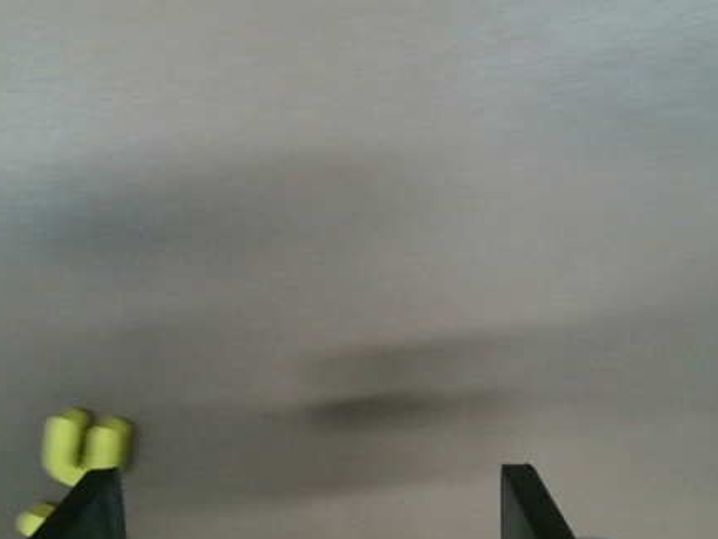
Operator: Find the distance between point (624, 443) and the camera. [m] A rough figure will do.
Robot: Roughly 0.21 m.
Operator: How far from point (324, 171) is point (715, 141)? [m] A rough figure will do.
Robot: Just about 0.12 m.
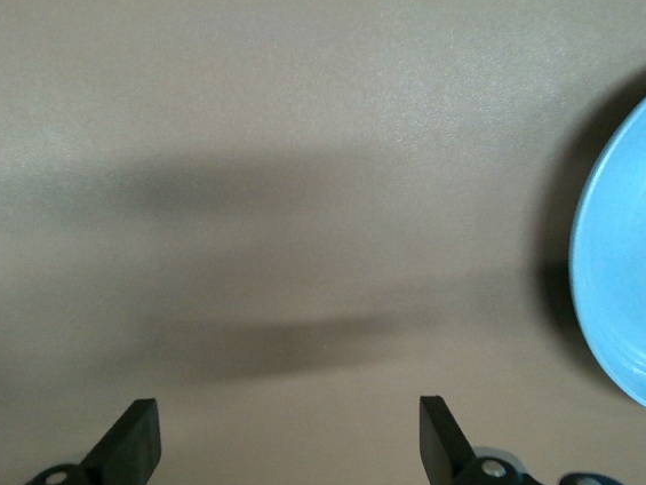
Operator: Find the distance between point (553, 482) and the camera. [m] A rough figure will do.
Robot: Roughly 0.26 m.
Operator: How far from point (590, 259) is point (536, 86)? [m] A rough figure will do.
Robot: Just about 0.09 m.
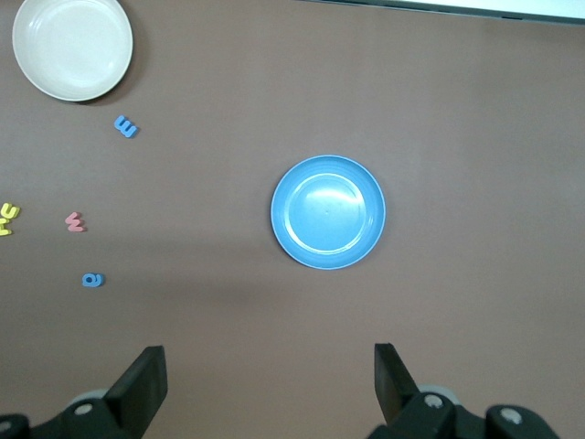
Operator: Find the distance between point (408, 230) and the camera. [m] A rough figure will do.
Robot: Roughly 0.64 m.
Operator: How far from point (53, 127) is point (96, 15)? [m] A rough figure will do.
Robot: Just about 0.21 m.
